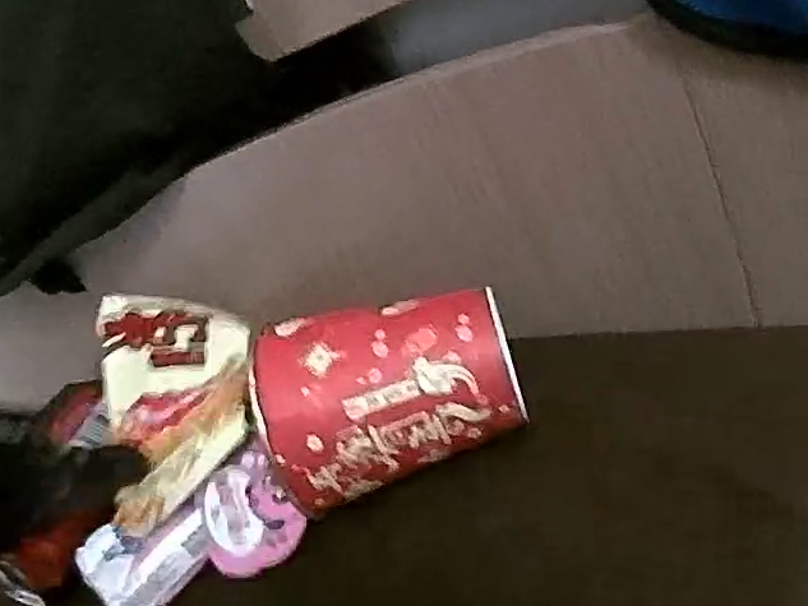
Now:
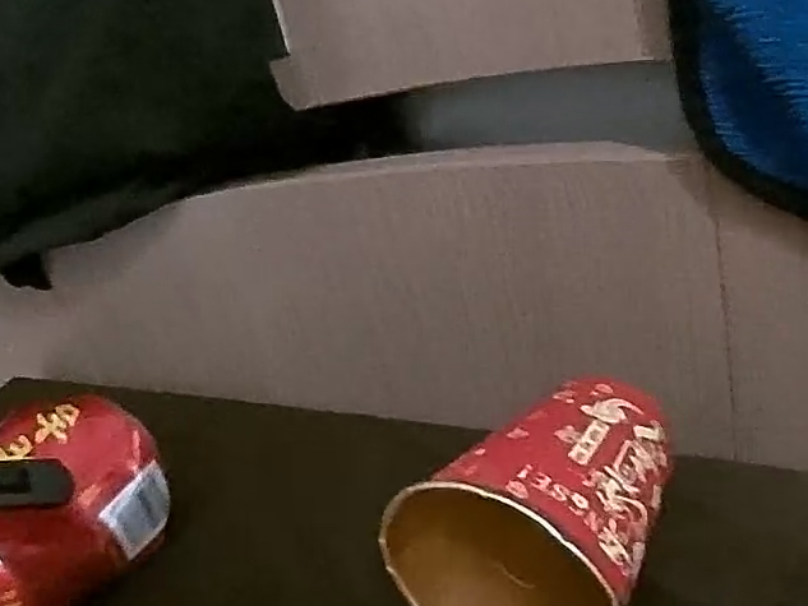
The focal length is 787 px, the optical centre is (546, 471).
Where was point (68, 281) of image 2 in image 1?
[98, 278]
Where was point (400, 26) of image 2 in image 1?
out of view
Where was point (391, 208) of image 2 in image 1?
[374, 137]
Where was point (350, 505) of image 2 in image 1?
hidden
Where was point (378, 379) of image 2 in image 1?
hidden
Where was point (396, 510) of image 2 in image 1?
moved
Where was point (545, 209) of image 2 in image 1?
[518, 105]
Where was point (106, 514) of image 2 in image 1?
moved
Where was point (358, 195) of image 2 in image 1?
[341, 132]
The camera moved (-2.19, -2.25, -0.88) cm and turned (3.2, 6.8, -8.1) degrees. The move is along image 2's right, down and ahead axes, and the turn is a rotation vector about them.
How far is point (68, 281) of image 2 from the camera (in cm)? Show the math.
Match in image 1: (98, 278)
Lens distortion: too large to triangulate
Depth by eye ≈ 41.9 cm
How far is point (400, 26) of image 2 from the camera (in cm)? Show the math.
Match in image 1: out of view, so can't triangulate
Depth by eye ≈ 23.1 cm
